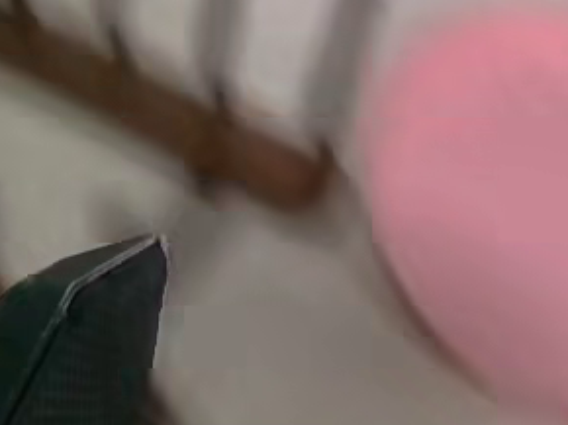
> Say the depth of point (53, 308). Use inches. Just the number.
3.0
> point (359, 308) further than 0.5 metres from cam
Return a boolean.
False
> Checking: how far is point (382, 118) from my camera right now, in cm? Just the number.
28.7
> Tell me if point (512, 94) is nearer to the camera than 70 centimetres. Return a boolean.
True
